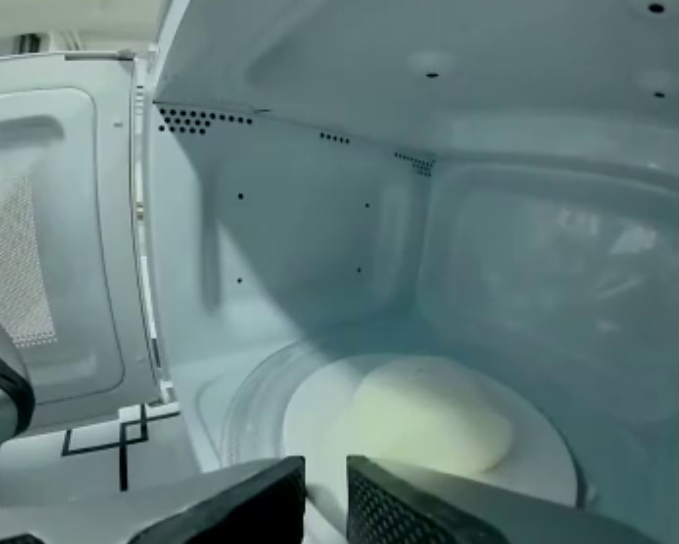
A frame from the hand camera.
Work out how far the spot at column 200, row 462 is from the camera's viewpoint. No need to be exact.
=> Depth: 5 in.
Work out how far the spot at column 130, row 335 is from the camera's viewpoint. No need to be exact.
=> Depth: 7 in.
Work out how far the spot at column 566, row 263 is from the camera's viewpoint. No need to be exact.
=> Depth: 8 in.
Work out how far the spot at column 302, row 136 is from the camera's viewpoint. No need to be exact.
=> Depth: 8 in.
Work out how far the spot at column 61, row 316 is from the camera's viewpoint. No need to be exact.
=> Depth: 6 in.
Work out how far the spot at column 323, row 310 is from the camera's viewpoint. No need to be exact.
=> Depth: 11 in.
